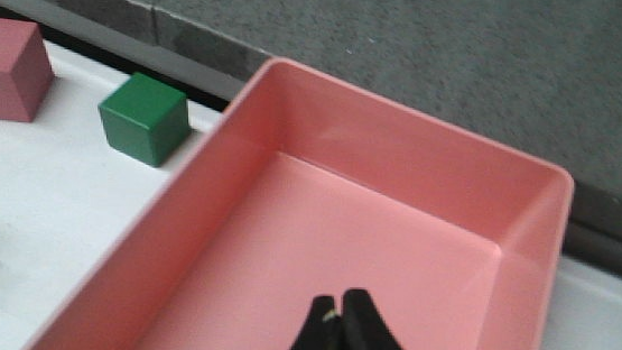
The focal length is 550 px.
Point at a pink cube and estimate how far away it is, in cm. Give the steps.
Pixel: (18, 74)
Edge pixels: (17, 20), (17, 120)
Size in pixels = 120 − 20 = 100 px
Physical size ≈ 8.0 cm
Distance = focal length × physical size / size in pixels = 550 × 8.0 / 100 = 44.0 cm
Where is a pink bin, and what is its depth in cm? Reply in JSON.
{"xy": [330, 189], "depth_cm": 45.7}
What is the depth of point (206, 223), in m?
0.392
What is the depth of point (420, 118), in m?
0.387
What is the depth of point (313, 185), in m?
0.457
